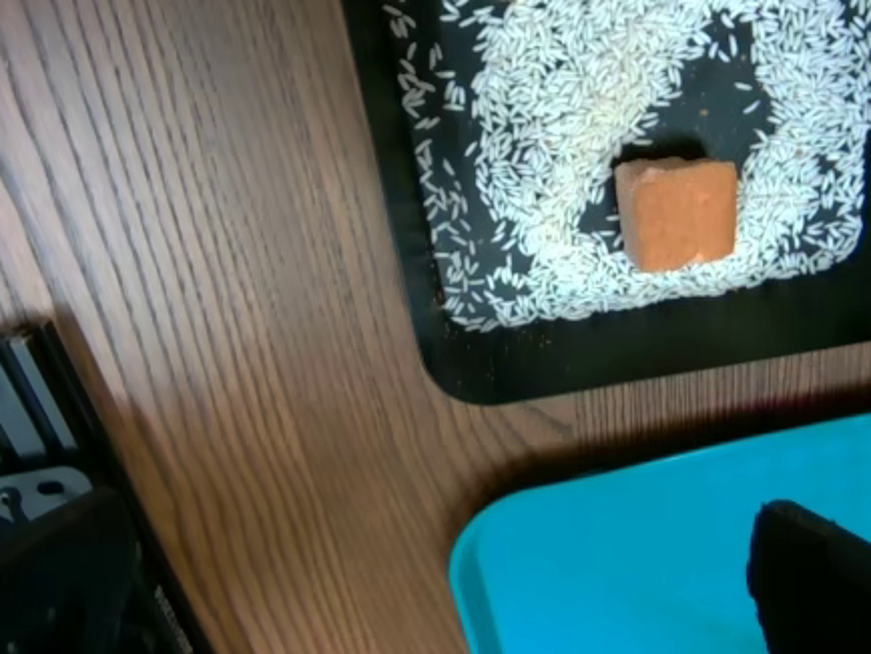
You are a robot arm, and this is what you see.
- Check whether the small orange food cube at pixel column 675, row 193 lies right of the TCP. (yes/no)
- yes
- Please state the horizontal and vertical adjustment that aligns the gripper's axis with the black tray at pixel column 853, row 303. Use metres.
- right by 0.166 m; down by 0.046 m
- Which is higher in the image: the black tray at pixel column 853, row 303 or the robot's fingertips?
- the black tray at pixel column 853, row 303
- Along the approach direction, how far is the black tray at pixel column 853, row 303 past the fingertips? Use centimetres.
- 16.3 cm
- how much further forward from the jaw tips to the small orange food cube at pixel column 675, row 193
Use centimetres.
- 14.4 cm
